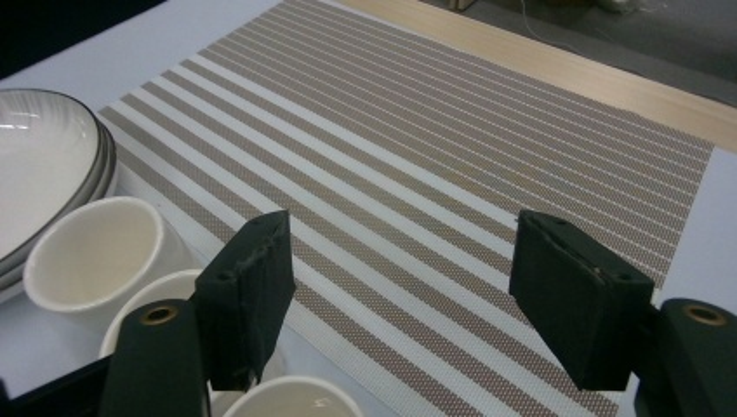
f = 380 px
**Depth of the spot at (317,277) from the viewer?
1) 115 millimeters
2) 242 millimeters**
2

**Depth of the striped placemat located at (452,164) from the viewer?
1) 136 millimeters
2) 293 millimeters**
2

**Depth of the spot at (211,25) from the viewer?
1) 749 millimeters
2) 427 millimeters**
2

